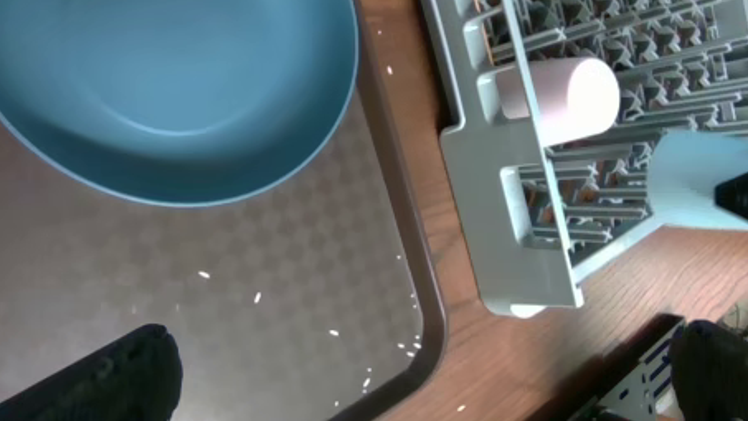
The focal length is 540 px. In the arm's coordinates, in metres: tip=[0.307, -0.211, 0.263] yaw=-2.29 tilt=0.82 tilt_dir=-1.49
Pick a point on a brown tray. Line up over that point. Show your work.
Brown tray: at (38, 266)
Spot straight below the gripper: (141, 253)
Offset right in the picture: about -0.049 m
Offset up in the picture: about -0.006 m
Picture right, in the arm's axes = (cos(yaw), sin(yaw)) = (cos(-2.29), sin(-2.29)) = (-0.659, -0.752)
Picture up, in the arm's axes = (-sin(yaw), cos(yaw)) = (0.752, -0.659)
Move = offset right * picture right + offset up * picture up = -0.049 * (-0.659, -0.752) + (-0.006) * (0.752, -0.659) = (0.028, 0.041) m
Target = tip + move = (0.307, -0.211) + (0.028, 0.041) = (0.335, -0.170) m
Distance to move = sqrt(0.028^2 + 0.041^2) = 0.050 m
Lined up before the move (within 0.02 m)? 0.050 >= 0.02, so no
